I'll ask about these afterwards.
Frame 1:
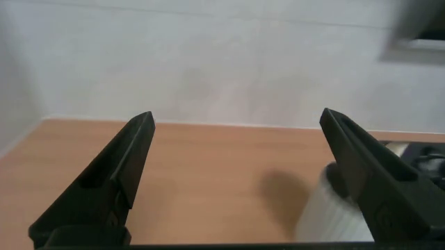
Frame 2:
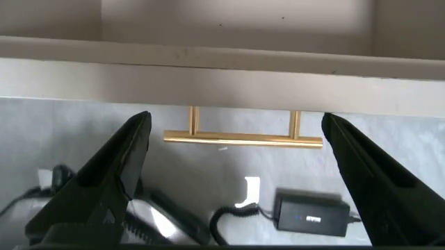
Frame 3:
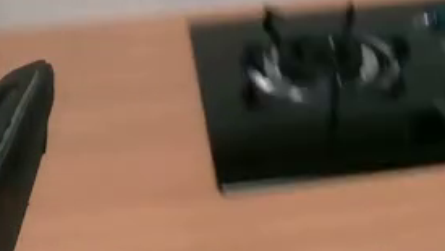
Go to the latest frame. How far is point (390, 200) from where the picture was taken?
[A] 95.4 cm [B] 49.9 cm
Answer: [B] 49.9 cm
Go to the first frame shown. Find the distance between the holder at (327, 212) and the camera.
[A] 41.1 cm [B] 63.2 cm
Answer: [A] 41.1 cm
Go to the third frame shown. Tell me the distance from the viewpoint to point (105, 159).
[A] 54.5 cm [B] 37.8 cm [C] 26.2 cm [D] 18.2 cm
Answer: [A] 54.5 cm
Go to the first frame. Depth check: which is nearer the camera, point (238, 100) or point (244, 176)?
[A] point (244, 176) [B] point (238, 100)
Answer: [A] point (244, 176)
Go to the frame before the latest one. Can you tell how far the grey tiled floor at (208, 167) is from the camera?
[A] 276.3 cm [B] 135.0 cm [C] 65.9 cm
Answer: [C] 65.9 cm
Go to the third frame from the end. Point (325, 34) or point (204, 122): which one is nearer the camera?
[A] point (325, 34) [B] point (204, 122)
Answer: [A] point (325, 34)
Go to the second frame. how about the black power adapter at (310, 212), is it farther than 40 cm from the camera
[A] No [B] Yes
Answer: [B] Yes
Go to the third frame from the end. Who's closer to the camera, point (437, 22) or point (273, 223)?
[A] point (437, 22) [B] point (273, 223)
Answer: [B] point (273, 223)
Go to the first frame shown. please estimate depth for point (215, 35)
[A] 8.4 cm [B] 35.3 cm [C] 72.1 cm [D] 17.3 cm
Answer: [C] 72.1 cm
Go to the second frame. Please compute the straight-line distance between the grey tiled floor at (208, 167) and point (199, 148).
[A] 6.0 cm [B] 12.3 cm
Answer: [A] 6.0 cm
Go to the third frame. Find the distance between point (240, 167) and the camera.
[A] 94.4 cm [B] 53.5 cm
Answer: [B] 53.5 cm
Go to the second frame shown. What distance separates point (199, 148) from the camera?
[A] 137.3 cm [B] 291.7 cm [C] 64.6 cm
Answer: [C] 64.6 cm
